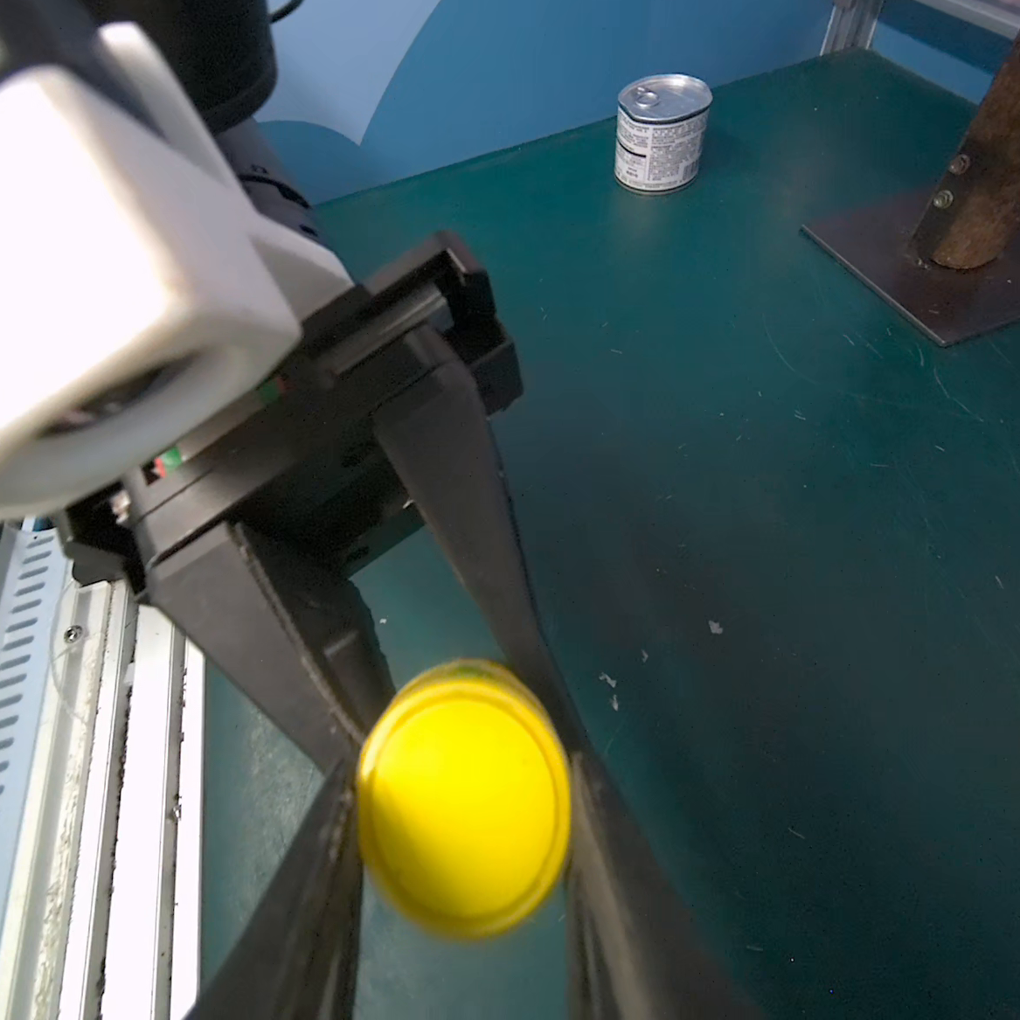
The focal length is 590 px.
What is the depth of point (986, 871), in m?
0.23
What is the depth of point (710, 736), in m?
0.27
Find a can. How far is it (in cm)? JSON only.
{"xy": [664, 104], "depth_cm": 49.6}
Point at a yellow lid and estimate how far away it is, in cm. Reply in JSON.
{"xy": [461, 763], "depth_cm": 8.3}
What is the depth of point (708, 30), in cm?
59.0
